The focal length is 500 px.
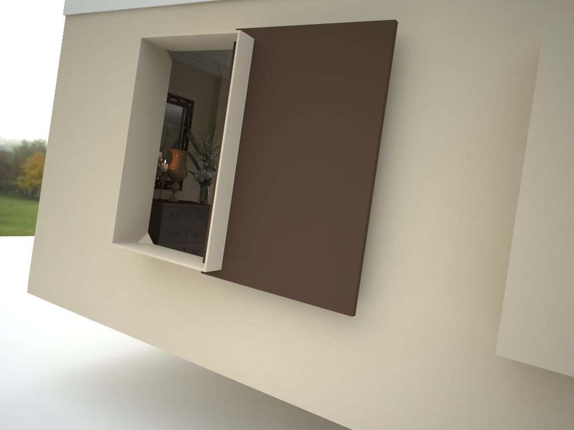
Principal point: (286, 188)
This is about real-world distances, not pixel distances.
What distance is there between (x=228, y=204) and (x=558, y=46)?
180cm

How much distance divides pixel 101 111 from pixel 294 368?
236 cm

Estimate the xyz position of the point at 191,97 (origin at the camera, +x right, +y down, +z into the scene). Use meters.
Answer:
(-1.04, -0.99, 5.41)

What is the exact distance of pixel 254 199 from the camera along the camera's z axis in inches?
110

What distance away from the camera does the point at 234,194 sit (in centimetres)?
287

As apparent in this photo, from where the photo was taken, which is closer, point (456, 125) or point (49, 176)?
point (456, 125)

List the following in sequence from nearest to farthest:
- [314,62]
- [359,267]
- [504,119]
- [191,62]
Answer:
[504,119], [359,267], [314,62], [191,62]

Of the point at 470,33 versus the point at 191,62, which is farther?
the point at 191,62

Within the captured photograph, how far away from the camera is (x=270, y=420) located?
13.2 ft

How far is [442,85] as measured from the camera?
7.92ft

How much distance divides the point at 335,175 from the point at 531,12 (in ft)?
3.80

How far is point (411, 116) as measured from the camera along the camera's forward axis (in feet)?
8.15

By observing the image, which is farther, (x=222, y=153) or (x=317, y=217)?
(x=222, y=153)

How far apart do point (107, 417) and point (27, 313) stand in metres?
2.68

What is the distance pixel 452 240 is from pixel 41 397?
3382 mm

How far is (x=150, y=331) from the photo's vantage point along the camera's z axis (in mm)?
3327

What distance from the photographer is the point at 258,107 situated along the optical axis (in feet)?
9.28

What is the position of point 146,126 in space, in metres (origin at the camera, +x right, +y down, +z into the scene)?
(-0.94, -0.41, 3.31)

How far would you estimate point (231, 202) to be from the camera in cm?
288

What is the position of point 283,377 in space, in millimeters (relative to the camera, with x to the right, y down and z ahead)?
(-20, 1052, 2765)

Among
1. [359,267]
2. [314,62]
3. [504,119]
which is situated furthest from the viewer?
[314,62]

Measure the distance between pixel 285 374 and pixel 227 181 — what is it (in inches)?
44.3

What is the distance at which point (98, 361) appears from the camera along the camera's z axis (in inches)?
185
